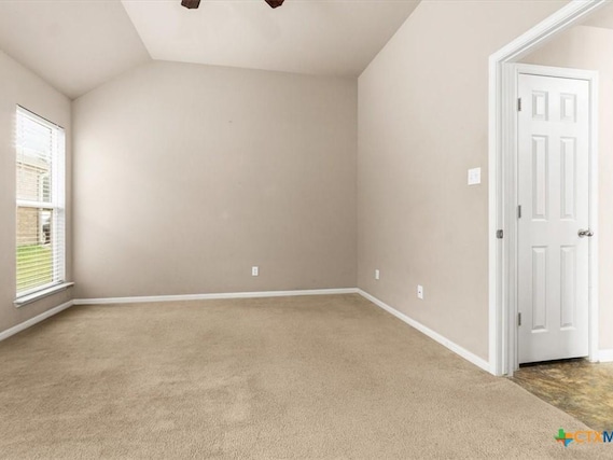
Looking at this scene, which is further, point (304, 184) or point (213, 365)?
point (304, 184)

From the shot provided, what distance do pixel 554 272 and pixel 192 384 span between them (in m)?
2.61

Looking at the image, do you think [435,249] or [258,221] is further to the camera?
[258,221]

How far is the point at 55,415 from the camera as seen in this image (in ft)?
5.96

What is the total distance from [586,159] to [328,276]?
306cm

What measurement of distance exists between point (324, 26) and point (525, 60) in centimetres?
202

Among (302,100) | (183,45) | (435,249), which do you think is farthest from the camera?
(302,100)

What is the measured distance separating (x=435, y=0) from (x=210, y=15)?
2087 mm

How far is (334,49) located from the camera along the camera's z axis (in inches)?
162

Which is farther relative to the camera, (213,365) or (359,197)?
(359,197)

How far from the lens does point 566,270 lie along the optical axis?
2599 mm

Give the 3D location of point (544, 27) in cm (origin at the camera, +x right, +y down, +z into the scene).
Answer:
(129, -110, 193)

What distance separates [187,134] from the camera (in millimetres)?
4483

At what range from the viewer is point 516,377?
2310 millimetres

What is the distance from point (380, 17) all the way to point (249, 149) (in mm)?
2131

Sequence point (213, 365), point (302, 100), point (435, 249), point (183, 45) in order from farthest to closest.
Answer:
point (302, 100), point (183, 45), point (435, 249), point (213, 365)

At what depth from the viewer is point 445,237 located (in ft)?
9.48

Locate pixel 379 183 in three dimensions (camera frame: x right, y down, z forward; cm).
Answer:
(86, -55, 420)

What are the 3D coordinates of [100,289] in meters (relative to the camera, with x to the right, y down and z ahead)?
(-2.52, 0.73, 4.30)

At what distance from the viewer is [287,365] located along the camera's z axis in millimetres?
2467

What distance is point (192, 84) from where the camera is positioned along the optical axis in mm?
4480

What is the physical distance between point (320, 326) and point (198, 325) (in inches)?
46.2

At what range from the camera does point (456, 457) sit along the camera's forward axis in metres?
1.52
